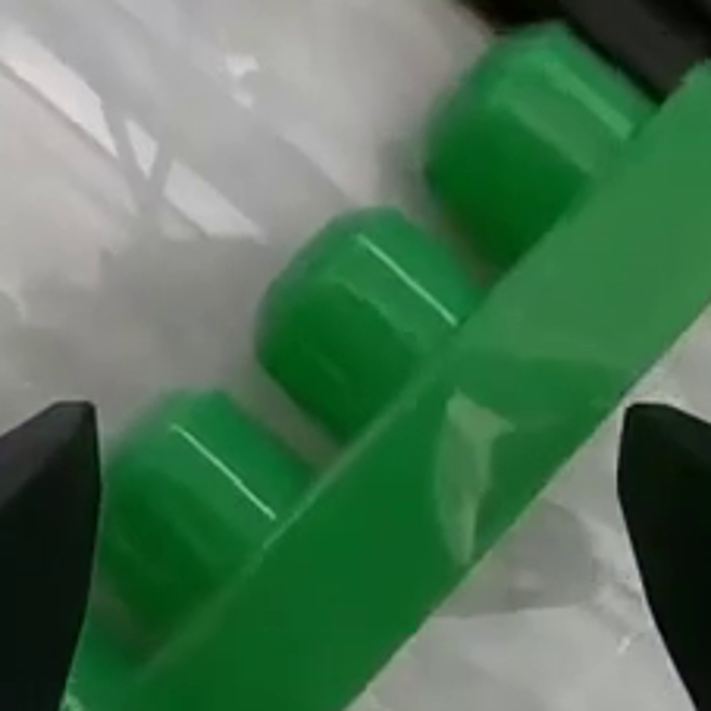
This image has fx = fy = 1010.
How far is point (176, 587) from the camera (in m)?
0.121
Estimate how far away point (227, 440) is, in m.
0.125
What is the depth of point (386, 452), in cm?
12.0
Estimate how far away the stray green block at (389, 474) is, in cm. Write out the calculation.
Physical size: about 3.8 cm
Edge pixels: (257, 355), (480, 557)
Apparent size = sqrt((480 - 257)^2 + (557 - 355)^2) = 301 px
Distance = focal length * physical size / apparent size = 1010 * 3.8 / 301 = 12.8 cm
